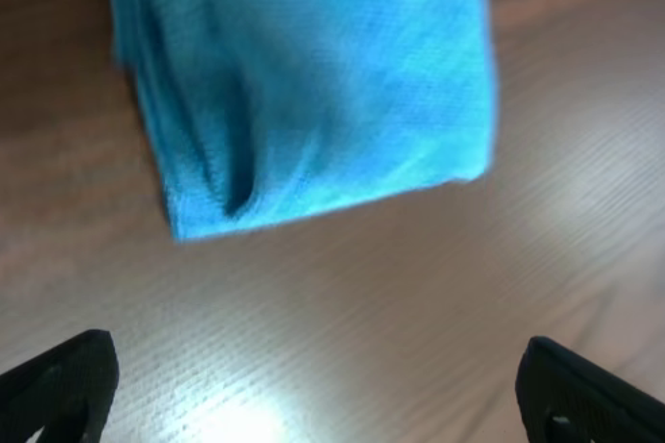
State the distance between the gripper fingertips and the cloth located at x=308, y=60. Give it in millimeters.
94
